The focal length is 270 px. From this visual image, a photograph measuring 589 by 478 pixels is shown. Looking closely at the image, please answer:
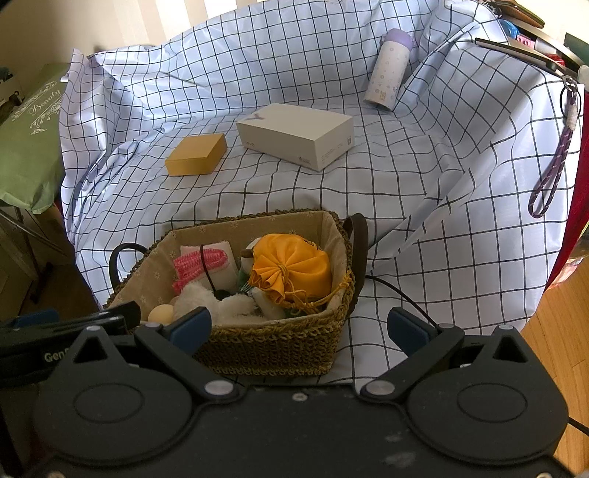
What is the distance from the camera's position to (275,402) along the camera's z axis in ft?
0.17

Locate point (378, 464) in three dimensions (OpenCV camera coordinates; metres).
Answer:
(0.013, 0.038, 0.034)

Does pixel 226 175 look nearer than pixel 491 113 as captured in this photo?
No

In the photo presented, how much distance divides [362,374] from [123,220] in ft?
1.34

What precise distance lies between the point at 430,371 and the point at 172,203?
0.40 metres

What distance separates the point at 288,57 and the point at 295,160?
0.32m

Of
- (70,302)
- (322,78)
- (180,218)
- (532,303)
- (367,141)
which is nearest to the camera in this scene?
(532,303)

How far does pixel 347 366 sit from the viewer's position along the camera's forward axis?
22.4 cm

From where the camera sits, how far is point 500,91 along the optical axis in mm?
230

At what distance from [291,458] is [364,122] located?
19.95 inches

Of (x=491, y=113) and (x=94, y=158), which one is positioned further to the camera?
(x=94, y=158)

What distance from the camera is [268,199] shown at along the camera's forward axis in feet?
1.12

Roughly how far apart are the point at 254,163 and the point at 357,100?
302 mm

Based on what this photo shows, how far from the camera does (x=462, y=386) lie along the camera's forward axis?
0.05m

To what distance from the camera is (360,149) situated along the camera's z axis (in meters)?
0.38

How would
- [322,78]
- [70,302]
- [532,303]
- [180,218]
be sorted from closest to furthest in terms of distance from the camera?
[532,303] → [180,218] → [322,78] → [70,302]

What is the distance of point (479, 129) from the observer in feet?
0.92

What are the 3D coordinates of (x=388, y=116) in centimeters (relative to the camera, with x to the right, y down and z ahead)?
(16.3, -23.4, 46.0)

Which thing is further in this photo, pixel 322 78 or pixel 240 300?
pixel 322 78

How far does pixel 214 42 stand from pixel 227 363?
63.1cm

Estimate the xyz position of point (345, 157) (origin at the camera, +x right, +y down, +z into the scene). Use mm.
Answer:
(62, -118, 375)

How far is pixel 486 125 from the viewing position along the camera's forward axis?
26.5cm

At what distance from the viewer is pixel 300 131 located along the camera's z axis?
1.170 ft
